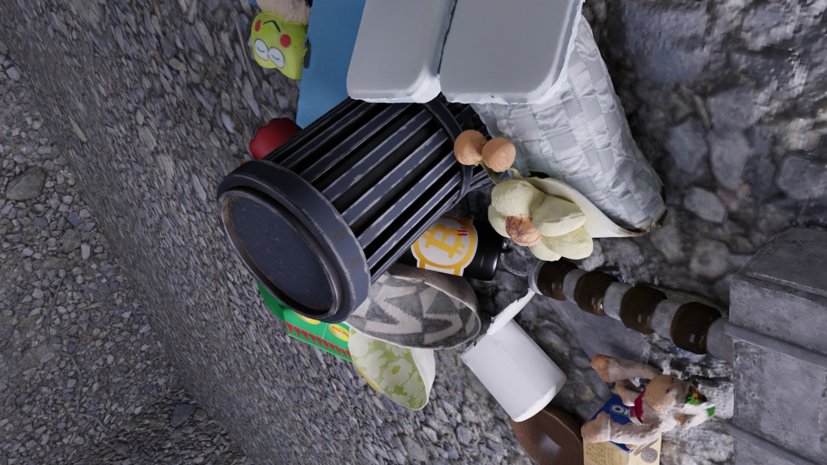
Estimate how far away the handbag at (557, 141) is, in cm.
43.6
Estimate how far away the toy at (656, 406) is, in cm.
53.0
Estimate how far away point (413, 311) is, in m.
0.665
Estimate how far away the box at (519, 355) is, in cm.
62.7
